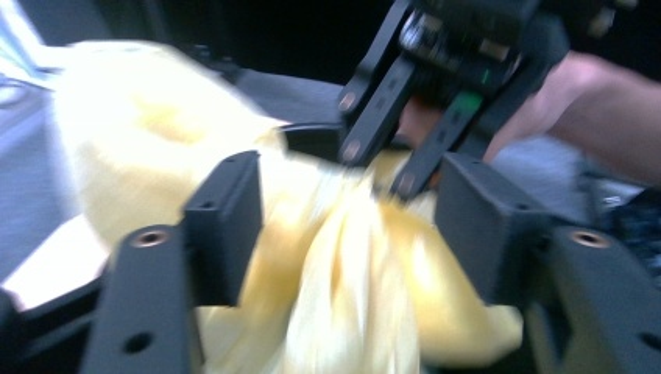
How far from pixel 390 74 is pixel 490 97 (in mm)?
46

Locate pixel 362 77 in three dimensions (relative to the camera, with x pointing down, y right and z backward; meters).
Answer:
(-0.051, 0.016, -0.159)

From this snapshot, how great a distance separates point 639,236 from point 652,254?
0.074 m

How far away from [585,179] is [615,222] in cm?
38.0

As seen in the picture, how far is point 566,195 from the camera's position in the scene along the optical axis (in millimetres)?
1578

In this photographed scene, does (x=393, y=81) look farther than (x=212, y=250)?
Yes

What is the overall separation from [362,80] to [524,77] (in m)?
0.070

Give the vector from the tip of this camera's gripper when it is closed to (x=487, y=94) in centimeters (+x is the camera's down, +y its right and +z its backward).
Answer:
(-4.8, 6.0, -3.7)

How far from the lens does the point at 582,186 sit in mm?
1627

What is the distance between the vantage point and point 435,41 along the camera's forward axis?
0.495 ft

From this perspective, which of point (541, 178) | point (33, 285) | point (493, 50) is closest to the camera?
point (493, 50)

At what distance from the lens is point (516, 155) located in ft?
5.680

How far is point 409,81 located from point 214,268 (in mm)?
125

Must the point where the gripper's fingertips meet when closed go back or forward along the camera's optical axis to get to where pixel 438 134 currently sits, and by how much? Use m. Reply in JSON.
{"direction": "forward", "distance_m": 0.038}

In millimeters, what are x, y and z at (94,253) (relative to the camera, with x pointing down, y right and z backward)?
(92, -323, -461)

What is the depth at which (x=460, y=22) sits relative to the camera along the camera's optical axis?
13.9 cm

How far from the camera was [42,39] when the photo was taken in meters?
1.505

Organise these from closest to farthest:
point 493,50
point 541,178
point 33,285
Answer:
point 493,50 → point 33,285 → point 541,178

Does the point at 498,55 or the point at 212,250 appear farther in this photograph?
the point at 498,55

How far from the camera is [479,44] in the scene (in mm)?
146

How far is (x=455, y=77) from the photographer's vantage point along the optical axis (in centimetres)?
15.1

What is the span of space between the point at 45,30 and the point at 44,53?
21.3 centimetres

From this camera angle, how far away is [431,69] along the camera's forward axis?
0.155m

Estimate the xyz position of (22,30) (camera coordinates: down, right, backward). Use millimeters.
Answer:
(-704, -1381, -1516)

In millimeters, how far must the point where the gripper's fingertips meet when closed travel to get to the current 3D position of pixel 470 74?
84

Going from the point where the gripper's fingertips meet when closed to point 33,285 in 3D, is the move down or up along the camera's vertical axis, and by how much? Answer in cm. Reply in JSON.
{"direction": "down", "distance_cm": 12.0}

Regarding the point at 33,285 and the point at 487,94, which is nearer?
the point at 487,94
